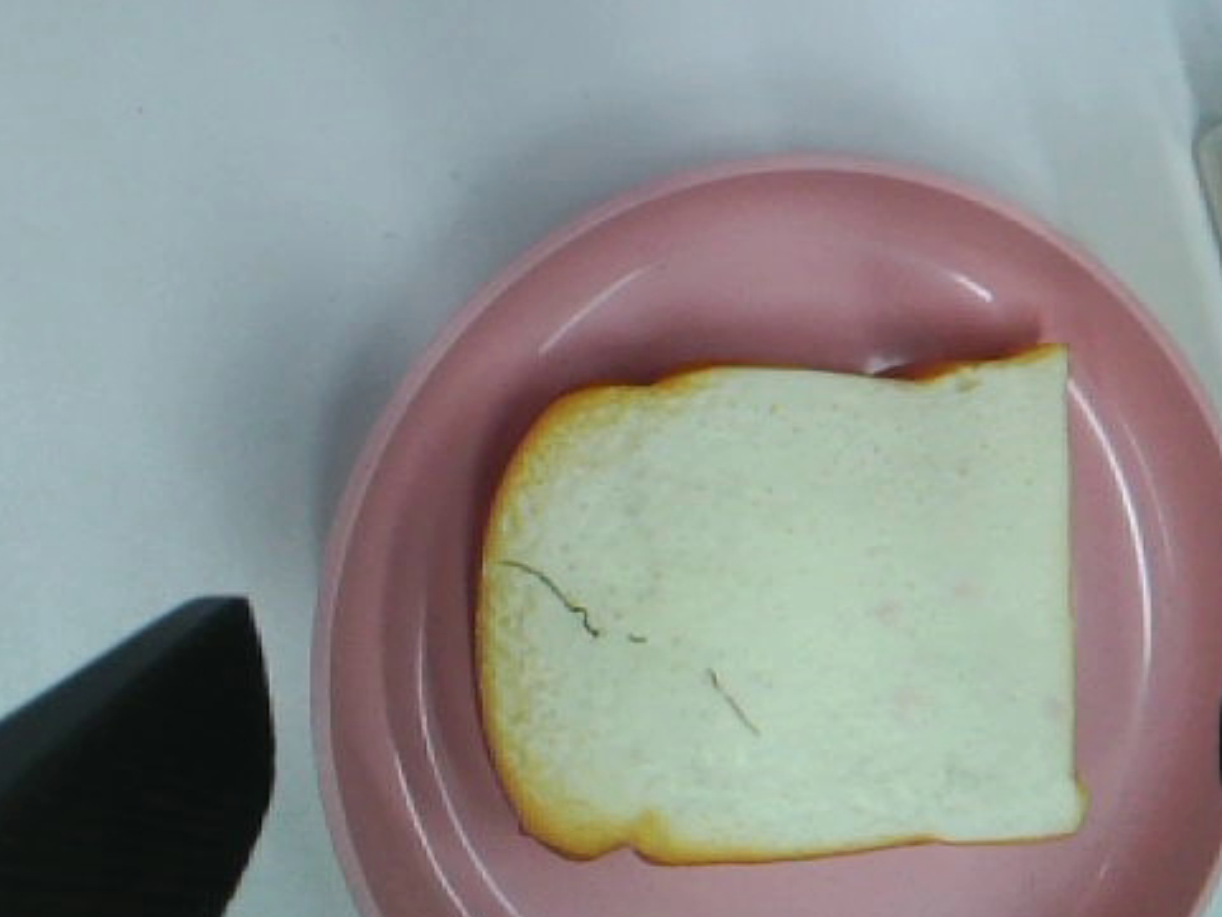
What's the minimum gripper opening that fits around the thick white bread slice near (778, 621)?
Just about 0.132 m.
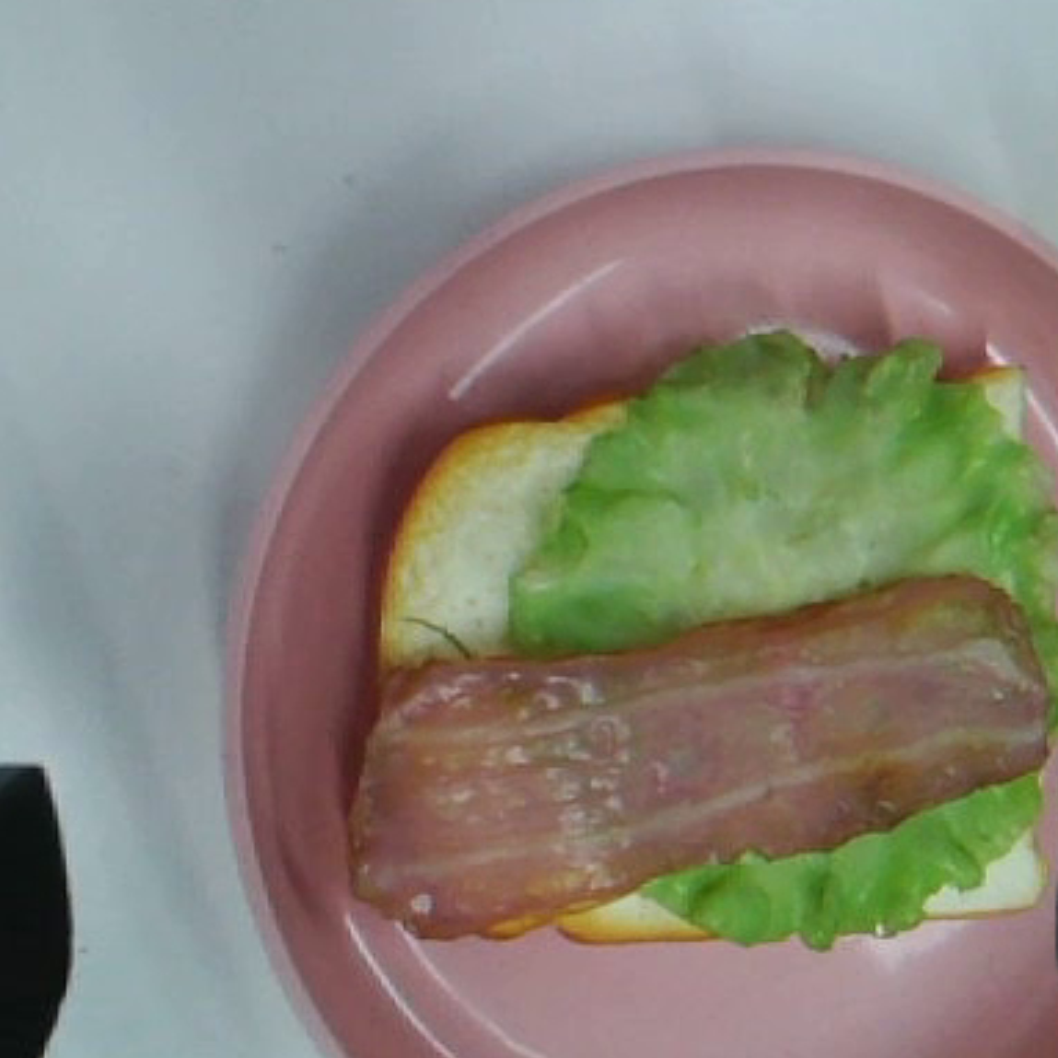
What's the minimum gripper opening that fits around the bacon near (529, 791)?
Just about 0.041 m.
